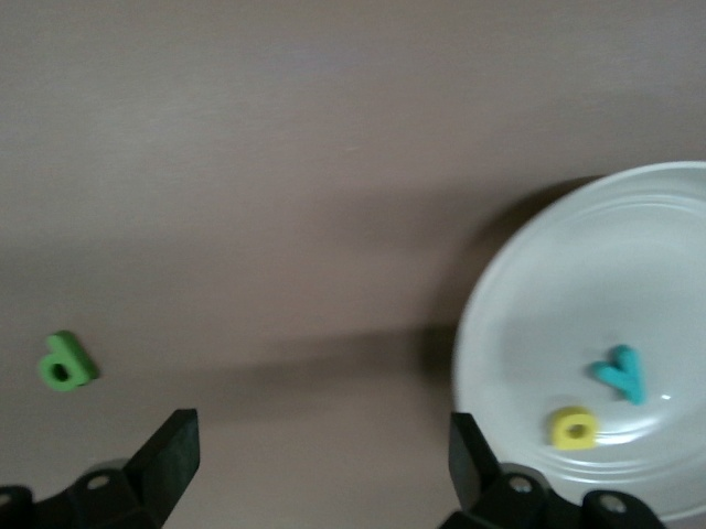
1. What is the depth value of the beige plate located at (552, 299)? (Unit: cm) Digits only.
23
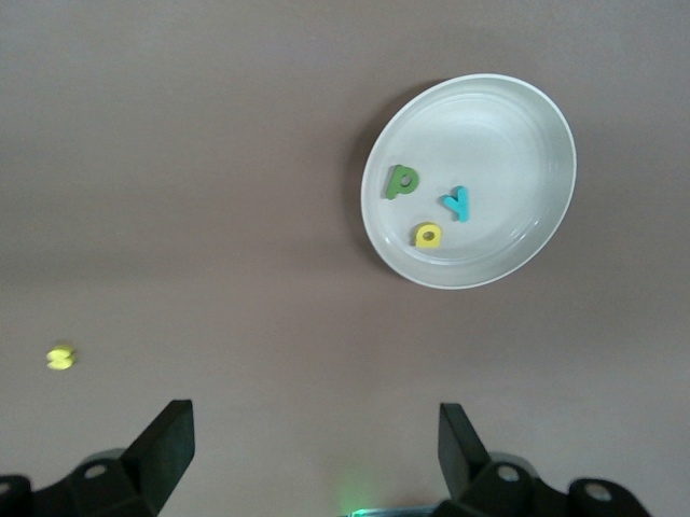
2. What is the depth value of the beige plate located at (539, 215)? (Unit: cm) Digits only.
40
